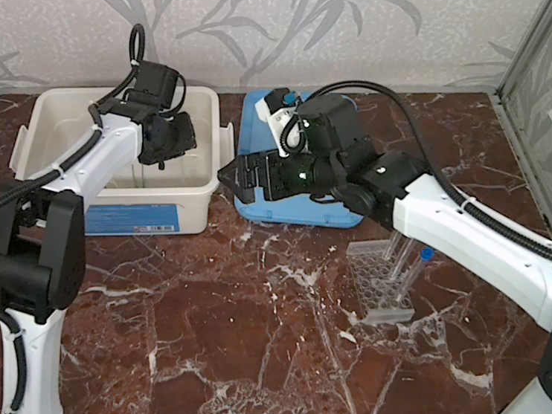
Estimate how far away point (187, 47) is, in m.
1.195
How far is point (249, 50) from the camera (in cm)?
120.4
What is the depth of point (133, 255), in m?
0.982
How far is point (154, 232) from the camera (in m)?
0.992
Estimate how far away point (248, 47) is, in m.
1.200
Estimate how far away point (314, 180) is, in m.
0.691
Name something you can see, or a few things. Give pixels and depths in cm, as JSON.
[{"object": "clear acrylic test tube rack", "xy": [371, 264], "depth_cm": 94.0}]
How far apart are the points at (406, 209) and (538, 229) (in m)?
0.604
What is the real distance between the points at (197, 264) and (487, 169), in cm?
61.7
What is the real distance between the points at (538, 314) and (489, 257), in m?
0.059
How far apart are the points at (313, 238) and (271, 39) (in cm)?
44.0
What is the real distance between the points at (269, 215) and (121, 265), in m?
0.283
